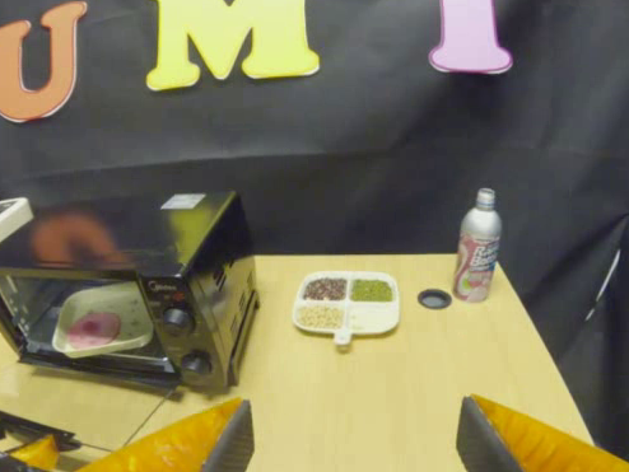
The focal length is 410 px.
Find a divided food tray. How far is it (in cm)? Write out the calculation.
Position in the image: (341, 318)
Edges: (293, 308), (399, 308)
Size in the image = 399 − 293 = 106 px
Real size ≈ 16.0 cm
Depth = focal length × real size ÷ size in the image = 410 × 16.0 ÷ 106 = 61.9 cm
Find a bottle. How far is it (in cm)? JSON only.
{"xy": [483, 225], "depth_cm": 57.9}
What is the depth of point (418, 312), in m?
0.620
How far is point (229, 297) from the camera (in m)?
0.483
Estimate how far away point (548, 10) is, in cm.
62.2
